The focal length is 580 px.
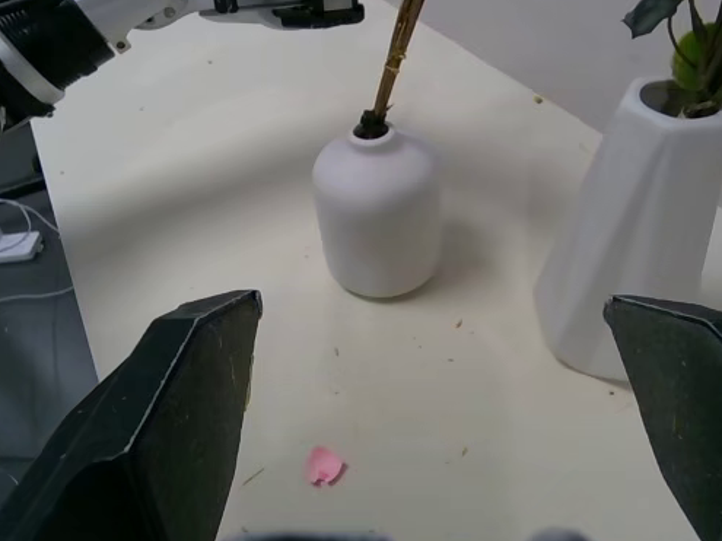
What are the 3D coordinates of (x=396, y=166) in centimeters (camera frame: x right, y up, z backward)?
(1.7, 5.1, -28.4)

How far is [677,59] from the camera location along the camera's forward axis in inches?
8.28

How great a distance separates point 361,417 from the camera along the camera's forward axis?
0.937ft

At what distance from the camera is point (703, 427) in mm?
74

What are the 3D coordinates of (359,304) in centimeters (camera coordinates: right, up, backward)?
(-0.1, -1.9, -33.7)

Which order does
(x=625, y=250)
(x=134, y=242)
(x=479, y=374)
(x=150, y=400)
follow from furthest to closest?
(x=134, y=242) → (x=479, y=374) → (x=625, y=250) → (x=150, y=400)

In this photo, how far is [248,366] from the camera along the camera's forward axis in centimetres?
9.9

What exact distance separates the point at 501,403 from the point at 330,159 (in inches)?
5.92

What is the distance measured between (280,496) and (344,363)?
0.075 metres

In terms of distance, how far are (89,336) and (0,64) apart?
149mm

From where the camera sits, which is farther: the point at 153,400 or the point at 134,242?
the point at 134,242

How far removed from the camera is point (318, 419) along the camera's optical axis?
28.6 cm

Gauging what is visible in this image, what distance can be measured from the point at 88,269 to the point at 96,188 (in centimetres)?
8.7

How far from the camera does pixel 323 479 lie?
0.265 metres

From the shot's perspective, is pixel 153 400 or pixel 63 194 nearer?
pixel 153 400

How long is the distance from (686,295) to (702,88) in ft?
0.306

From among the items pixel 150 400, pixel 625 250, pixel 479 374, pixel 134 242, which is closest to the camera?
pixel 150 400

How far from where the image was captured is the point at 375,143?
0.922 feet

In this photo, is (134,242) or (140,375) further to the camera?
(134,242)

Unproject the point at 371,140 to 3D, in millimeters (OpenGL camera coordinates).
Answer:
(5, 64, -282)

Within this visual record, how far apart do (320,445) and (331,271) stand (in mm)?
105

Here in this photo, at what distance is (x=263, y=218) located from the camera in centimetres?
39.5

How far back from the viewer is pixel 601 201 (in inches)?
9.28
